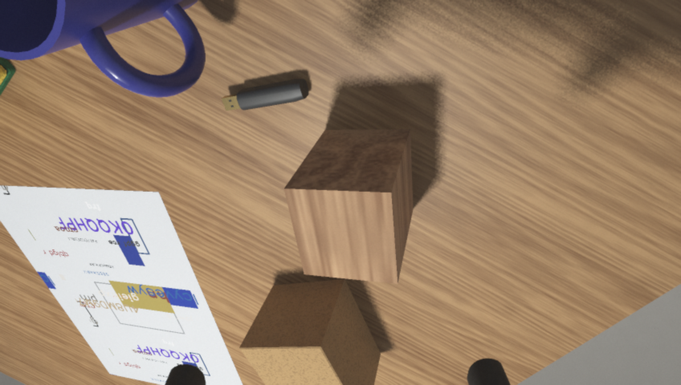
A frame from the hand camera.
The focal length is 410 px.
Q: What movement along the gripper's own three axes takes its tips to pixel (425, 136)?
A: right by 2.1 in, up by 1.4 in, forward by 5.2 in
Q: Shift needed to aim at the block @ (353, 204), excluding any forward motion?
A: right by 0.3 in, up by 0.9 in
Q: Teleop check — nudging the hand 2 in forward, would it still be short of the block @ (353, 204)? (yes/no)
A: yes
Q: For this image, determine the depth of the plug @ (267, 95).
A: about 9.2 in
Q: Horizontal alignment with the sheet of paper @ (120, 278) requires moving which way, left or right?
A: left
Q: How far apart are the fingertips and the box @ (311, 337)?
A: about 5.8 in
